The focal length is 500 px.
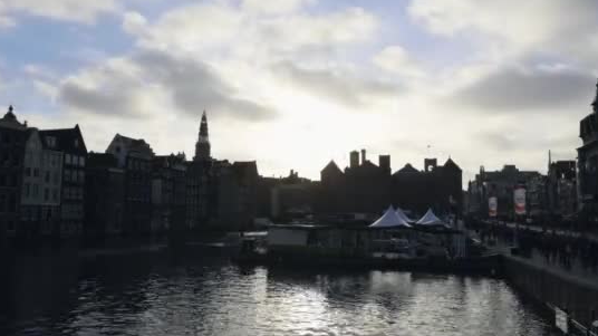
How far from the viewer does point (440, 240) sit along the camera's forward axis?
65117 mm

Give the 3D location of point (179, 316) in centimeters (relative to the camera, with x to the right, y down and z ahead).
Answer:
(-710, 879, 2972)

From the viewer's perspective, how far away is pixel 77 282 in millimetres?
39851

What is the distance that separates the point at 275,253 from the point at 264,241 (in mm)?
13875

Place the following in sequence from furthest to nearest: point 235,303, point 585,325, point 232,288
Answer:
point 232,288
point 235,303
point 585,325

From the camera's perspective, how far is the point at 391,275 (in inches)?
2013

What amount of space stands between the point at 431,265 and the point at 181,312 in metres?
31.4

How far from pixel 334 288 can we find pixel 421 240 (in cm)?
2769

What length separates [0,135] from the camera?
73057mm

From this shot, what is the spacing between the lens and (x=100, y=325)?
88.2ft

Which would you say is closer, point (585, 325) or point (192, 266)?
point (585, 325)

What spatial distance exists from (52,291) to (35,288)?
1786mm

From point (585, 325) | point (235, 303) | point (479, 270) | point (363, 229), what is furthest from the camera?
point (363, 229)

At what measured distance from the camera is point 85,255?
60076mm

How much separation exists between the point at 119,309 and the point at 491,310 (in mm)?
23812

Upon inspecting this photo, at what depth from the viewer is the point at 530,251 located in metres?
47.7

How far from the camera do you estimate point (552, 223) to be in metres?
72.1

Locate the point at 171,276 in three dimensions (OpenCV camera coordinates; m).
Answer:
(-11.72, 9.93, 46.00)

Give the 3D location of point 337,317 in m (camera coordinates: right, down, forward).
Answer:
(2.34, 9.11, 30.69)

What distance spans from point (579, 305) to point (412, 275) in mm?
25503

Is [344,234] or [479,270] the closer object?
[479,270]

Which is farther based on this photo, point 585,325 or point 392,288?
point 392,288

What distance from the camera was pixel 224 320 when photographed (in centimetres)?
2905
